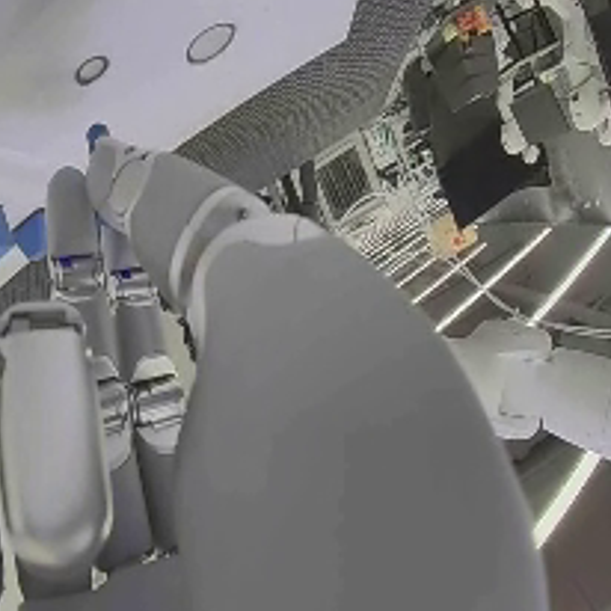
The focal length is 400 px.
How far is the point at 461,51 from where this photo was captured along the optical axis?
149.7 cm

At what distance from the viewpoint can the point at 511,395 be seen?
458 millimetres

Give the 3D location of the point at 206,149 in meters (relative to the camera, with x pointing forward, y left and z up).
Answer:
(0.290, 0.074, 0.096)

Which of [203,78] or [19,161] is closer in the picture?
[19,161]

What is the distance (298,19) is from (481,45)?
172.0 cm

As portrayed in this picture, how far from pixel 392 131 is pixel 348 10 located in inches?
128.02

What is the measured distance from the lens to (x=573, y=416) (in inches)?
16.49

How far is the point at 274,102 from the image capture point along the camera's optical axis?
0.286 metres

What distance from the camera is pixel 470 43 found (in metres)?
1.482

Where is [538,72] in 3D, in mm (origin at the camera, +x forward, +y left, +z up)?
(1971, -1362, 1034)

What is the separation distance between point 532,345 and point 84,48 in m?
0.499

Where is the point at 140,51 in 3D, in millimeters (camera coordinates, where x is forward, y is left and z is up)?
(121, 55, 72)

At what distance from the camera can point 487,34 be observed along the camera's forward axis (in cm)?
149.0

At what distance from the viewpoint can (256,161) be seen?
0.415m

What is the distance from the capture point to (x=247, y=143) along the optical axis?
13.26 inches

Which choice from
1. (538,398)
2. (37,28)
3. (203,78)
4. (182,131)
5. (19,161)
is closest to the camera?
(37,28)

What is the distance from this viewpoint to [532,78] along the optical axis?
80.44 inches

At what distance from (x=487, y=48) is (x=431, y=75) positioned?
28.9cm

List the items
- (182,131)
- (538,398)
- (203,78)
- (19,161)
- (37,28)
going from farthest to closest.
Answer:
(538,398) > (182,131) > (203,78) > (19,161) > (37,28)

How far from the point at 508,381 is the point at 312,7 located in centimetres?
41.7

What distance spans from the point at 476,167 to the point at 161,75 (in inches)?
116.22

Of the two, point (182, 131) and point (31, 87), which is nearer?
point (31, 87)

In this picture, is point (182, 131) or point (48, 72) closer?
point (48, 72)
